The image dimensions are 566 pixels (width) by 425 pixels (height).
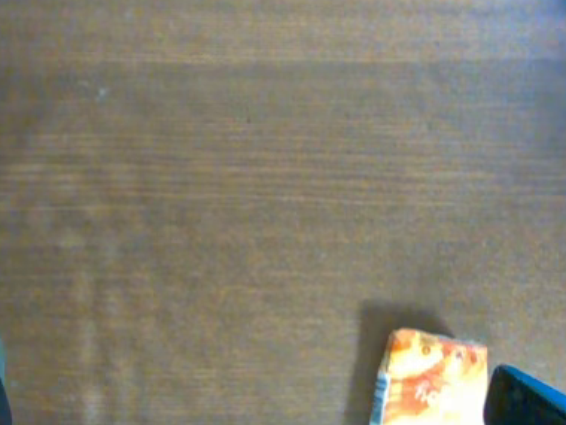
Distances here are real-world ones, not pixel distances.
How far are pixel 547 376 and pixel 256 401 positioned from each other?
0.178 m

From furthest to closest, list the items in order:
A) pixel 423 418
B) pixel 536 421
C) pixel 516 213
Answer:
1. pixel 516 213
2. pixel 423 418
3. pixel 536 421

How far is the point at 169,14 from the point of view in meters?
0.351

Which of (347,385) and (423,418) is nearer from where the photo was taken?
(423,418)

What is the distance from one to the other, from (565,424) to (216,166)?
27.3cm

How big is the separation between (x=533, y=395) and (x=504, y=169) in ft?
0.917

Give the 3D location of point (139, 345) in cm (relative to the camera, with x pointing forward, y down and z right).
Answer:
(29.2, 8.2, -8.9)

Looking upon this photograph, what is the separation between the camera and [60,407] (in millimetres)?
280

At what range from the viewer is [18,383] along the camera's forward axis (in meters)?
0.282

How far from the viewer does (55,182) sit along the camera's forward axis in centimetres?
31.5

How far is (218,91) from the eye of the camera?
13.29 inches

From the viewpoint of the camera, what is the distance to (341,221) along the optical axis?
1.047 feet

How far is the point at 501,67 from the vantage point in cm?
35.3

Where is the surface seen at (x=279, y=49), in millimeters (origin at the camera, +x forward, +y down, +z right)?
(348, -115, -3)

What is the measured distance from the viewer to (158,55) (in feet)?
1.123

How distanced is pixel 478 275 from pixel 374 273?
6.7 cm

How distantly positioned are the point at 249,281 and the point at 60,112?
0.176 meters

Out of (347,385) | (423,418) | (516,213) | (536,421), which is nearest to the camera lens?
(536,421)

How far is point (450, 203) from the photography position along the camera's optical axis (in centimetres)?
32.6

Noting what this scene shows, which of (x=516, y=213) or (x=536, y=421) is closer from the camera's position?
(x=536, y=421)

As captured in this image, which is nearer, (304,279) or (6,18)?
(304,279)

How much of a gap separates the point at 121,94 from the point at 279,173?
124 millimetres

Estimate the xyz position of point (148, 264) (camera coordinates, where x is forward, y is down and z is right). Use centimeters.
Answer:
(30.5, 3.4, -8.7)
